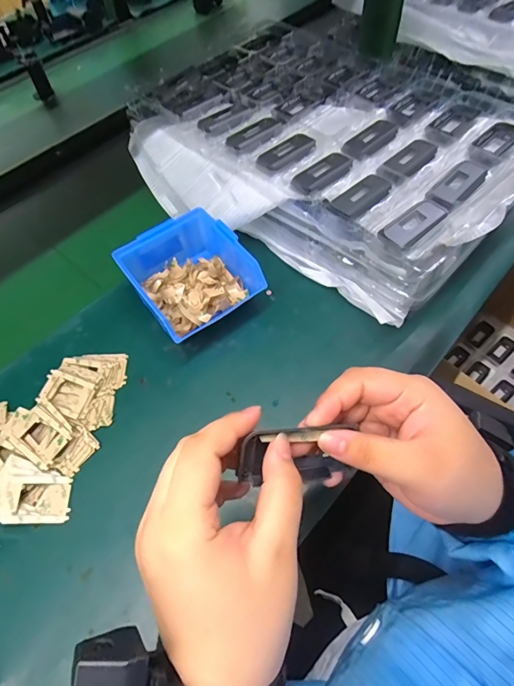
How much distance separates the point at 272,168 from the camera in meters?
0.45

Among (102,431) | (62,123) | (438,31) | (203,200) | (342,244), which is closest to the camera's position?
(102,431)

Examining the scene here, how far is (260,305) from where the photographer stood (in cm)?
46.6

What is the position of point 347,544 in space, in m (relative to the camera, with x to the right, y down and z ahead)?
(0.107, 0.239, 0.463)

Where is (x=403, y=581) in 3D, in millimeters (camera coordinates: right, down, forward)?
(146, 236, 387)

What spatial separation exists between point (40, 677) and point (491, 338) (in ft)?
3.17

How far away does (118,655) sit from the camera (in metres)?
0.17

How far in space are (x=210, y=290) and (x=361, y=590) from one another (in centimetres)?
36.2

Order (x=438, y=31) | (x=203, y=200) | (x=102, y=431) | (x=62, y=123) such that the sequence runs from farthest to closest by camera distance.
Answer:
(x=62, y=123), (x=438, y=31), (x=203, y=200), (x=102, y=431)

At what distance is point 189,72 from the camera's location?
1.852ft

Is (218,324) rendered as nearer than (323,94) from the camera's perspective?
Yes

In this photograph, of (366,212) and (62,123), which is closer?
(366,212)

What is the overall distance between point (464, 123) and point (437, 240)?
0.22 m

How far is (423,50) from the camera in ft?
2.15

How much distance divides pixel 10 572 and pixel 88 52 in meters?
1.01

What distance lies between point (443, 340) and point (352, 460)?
0.27 m

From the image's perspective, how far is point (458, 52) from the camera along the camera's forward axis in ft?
2.03

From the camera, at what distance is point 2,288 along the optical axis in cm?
56.5

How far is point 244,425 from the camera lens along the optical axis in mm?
210

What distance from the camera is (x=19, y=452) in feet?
1.21

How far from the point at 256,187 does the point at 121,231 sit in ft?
0.74

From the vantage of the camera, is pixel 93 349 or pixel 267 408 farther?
pixel 93 349

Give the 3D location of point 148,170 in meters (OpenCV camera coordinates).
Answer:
(-0.148, -0.234, 0.531)
